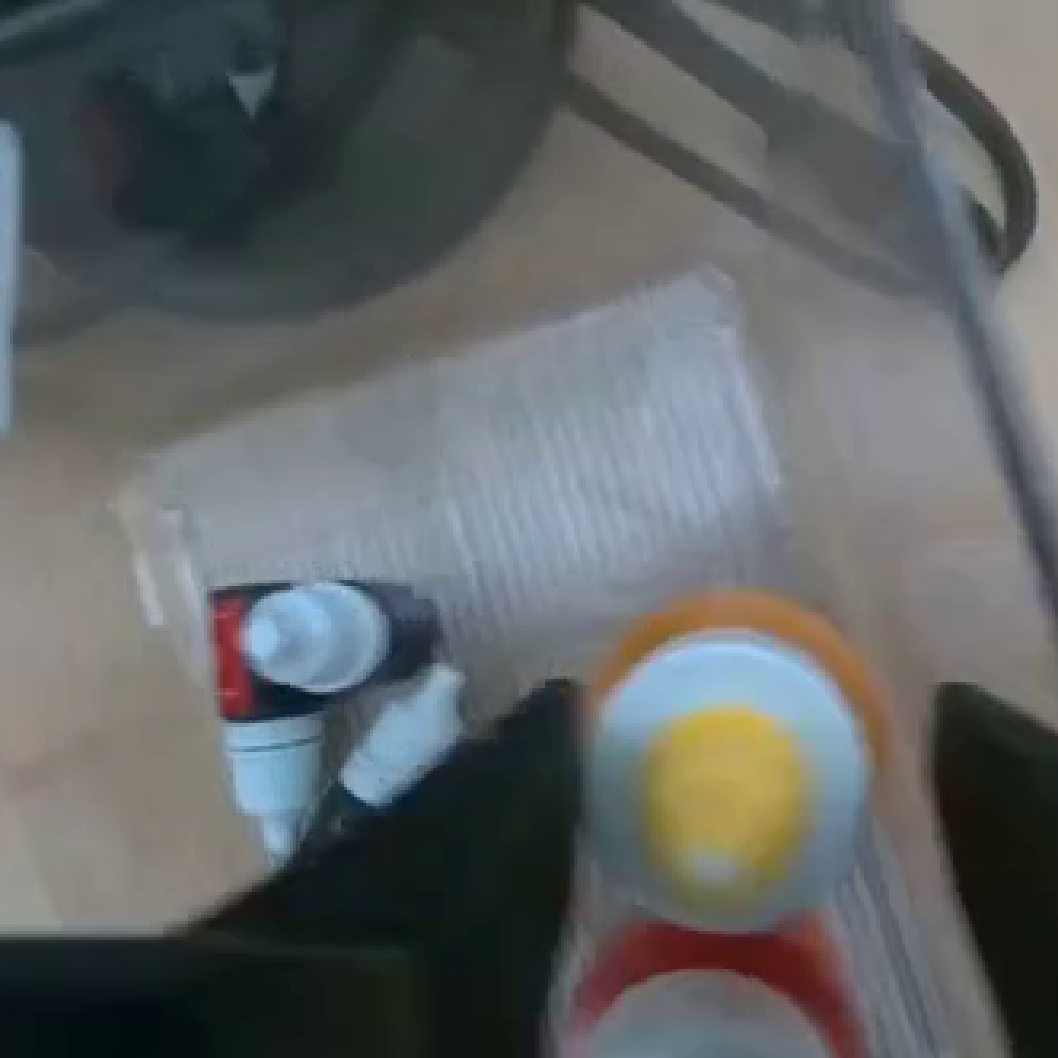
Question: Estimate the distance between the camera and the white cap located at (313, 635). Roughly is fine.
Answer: I'd say 14 cm.

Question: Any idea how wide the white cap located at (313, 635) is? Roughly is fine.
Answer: Around 2 cm, I'd say.

